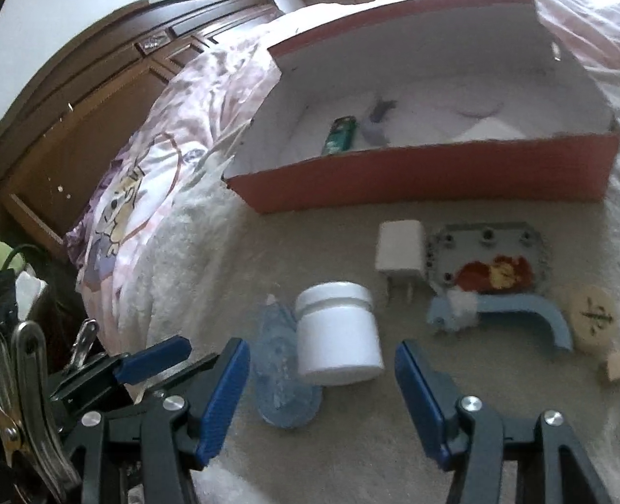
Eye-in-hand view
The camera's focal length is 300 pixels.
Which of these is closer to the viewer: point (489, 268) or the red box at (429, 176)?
point (489, 268)
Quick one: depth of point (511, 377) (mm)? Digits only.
107
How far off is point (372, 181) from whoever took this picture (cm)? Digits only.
17.9
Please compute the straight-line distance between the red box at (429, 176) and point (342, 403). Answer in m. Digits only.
0.136
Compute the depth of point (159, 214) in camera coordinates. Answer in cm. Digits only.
40.4
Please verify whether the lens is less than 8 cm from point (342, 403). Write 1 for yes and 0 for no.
0
